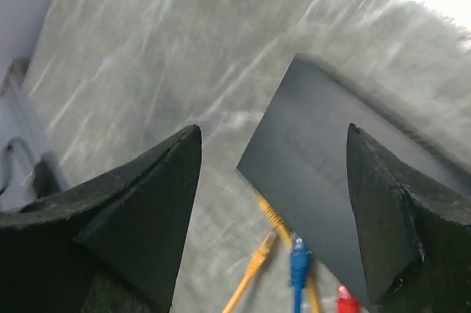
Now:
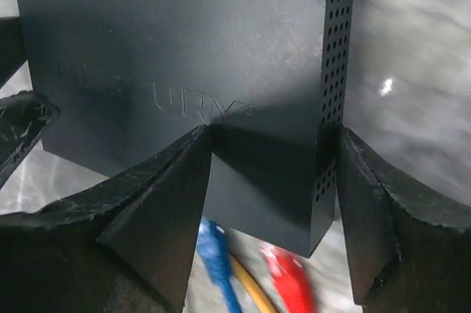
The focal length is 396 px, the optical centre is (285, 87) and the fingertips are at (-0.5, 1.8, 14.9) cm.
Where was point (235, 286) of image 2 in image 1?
[303, 294]
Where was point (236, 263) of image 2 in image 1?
[311, 280]
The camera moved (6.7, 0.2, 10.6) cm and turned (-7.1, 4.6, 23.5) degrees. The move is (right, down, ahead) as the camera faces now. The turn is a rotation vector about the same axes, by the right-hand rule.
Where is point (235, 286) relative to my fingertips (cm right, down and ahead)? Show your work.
Same point in image 1: (303, 294)
Lens distortion: small
Without the rotation = (303, 294) rotated by (7.1, -4.6, -23.5) degrees = (339, 219)
Parallax in x = 339 - 235 = 104 px
Pixels from centre = 339 - 285 = 54 px
Depth = (focal length × move right - pixels from centre × move ahead) / parallax = (396 × 6.7 - 54 × 10.6) / 104 = (2653.2 - 572.4) / 104 = 2080.8 / 104 = 20.0 cm
Right of the camera ≈ -2.5 cm
Down from the camera ≈ 10.2 cm
From the fingertips = (right, down, depth) - fingertips = (-2.5, 10.2, 20.0) - (-0.5, 1.8, 14.9) = (-2.0, 8.4, 5.1) cm
If I closed now, would that point be between the fingertips? no
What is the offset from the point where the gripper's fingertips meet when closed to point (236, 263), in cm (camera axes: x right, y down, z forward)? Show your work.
Same point in image 1: (311, 280)
Lens distortion: small
Without the rotation = (311, 280) rotated by (7.1, -4.6, -23.5) degrees = (341, 204)
Parallax in x = 341 - 236 = 105 px
Pixels from centre = 341 - 285 = 56 px
Depth = (focal length × move right - pixels from centre × move ahead) / parallax = (396 × 6.7 - 56 × 10.6) / 105 = (2653.2 - 593.6) / 105 = 2059.6 / 105 = 19.6 cm
Right of the camera = (x - centre x) × depth / focal length = (236 - 285) × 19.6 / 396 = -2.4 cm
Down from the camera = (y - centre y) × depth / focal length = (263 - 87) × 19.6 / 396 = 8.7 cm
From the fingertips = (right, down, depth) - fingertips = (-2.4, 8.7, 19.6) - (-0.5, 1.8, 14.9) = (-1.9, 6.9, 4.7) cm
If I closed now, would that point be between the fingertips? no
